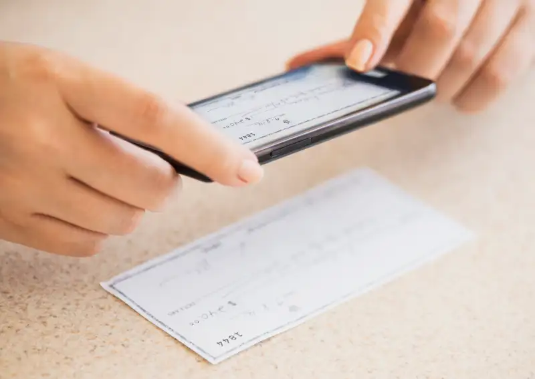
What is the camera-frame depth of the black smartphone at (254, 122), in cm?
66.7
